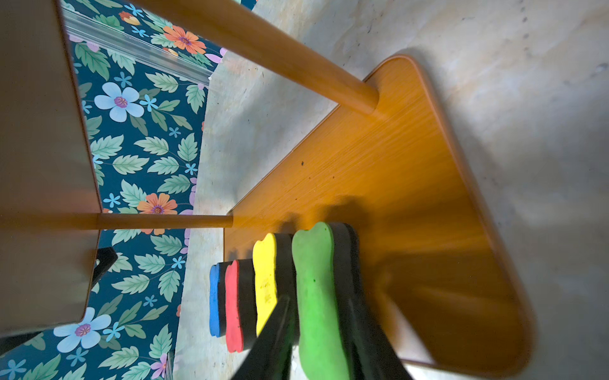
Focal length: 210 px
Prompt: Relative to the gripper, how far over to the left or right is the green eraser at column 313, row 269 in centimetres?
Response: left: 0.1

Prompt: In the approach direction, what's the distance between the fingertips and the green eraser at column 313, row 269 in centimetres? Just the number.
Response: 2.0

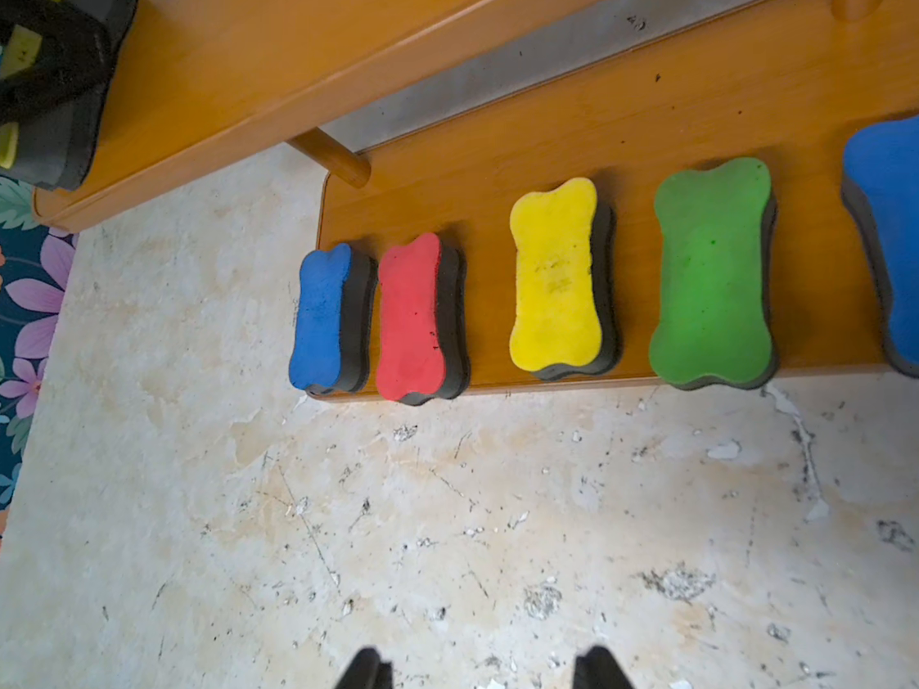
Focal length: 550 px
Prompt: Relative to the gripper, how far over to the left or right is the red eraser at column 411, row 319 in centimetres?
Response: left: 2.5

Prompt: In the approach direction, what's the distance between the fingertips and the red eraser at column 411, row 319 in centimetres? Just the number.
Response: 16.5

